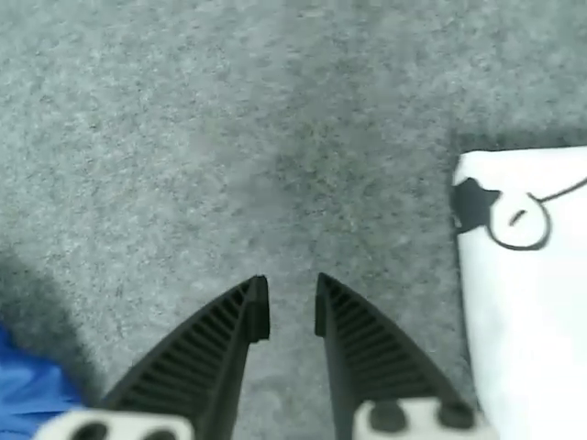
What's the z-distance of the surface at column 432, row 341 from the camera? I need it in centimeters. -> 19.4 cm
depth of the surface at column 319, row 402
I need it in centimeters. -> 19.5 cm
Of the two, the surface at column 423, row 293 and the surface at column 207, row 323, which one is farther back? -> The surface at column 423, row 293
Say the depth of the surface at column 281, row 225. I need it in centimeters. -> 20.3 cm
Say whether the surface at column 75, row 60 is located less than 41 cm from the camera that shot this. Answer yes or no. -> Yes
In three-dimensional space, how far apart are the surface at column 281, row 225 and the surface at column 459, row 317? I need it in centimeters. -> 9.4 cm
